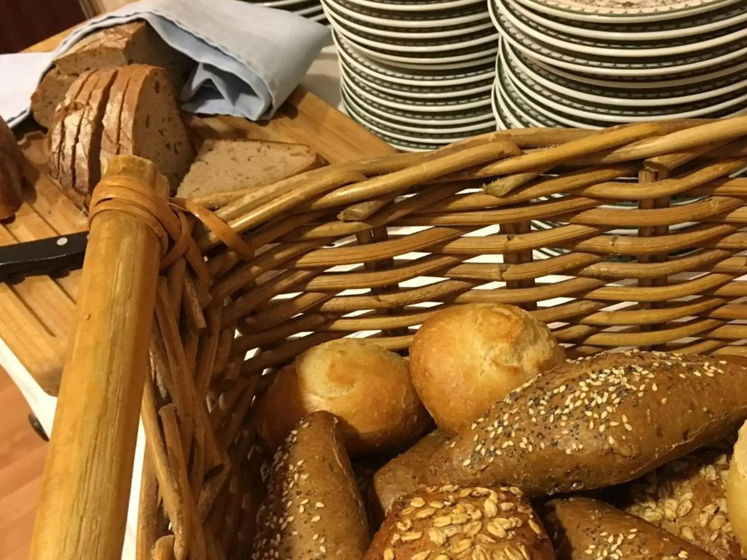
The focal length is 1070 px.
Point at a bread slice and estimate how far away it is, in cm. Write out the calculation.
Location: (242, 165)
Opposite edges: (184, 176), (315, 153)
Span in pixels = √((315 - 184)² + (176 - 153)²) = 133 px
True span ≈ 8.8 cm
Distance from the camera = focal length × true span / span in pixels = 1070 × 8.8 / 133 = 70.8 cm
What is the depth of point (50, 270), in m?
0.661
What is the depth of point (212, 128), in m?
0.765
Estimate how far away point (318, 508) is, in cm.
42.7
